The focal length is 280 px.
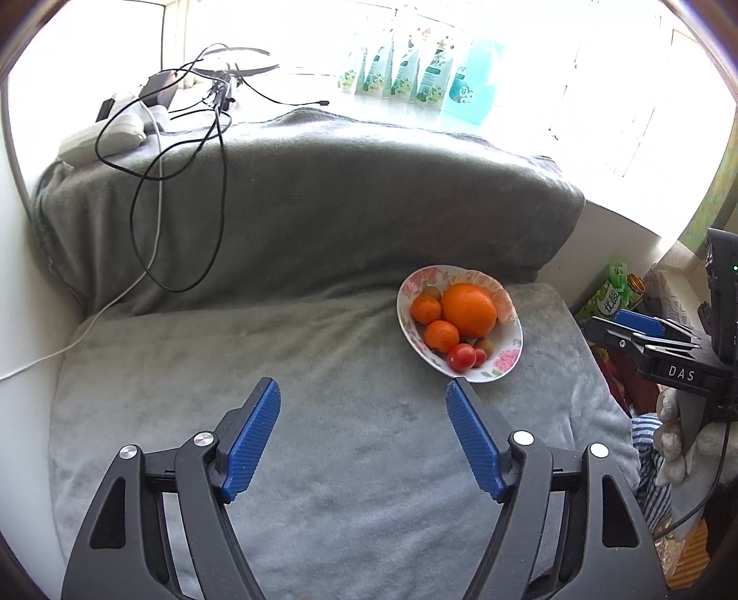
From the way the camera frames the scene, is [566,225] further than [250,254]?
Yes

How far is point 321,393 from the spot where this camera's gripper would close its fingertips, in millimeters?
170

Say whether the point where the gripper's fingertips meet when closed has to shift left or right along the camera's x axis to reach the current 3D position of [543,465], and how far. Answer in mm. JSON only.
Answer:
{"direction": "right", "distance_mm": 50}

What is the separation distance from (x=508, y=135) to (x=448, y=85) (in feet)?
0.64

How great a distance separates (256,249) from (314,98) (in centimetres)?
32.8

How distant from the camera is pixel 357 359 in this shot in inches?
12.44

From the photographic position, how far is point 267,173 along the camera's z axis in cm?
24.2

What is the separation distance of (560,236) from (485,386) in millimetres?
302

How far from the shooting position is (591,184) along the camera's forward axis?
50.0cm

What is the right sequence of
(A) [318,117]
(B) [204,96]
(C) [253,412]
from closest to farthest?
(C) [253,412] → (A) [318,117] → (B) [204,96]

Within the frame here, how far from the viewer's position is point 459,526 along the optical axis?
0.679 ft

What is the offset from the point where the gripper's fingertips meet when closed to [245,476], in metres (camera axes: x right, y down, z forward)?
(-0.035, 0.016, -0.062)

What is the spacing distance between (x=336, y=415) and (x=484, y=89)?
0.68 metres

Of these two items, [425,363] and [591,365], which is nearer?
[425,363]

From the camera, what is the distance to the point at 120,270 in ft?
0.87

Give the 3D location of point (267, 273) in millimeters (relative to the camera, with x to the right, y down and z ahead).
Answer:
(-122, -41, 345)

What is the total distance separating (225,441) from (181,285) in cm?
32.9

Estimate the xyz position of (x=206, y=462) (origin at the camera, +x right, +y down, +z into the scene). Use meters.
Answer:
(-0.045, 0.045, 0.064)

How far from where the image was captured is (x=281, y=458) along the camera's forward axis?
23.6cm

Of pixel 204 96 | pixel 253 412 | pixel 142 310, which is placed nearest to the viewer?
pixel 253 412

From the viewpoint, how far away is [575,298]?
2.182 ft

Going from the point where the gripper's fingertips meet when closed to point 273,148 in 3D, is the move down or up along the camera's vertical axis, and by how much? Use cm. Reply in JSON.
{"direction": "up", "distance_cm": 18.3}

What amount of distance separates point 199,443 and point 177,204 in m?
0.27

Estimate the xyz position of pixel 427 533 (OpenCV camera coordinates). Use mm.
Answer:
(61, 216, 201)

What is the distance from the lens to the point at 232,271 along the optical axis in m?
0.33

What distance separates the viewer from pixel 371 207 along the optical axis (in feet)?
1.00

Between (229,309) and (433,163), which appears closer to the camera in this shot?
(433,163)
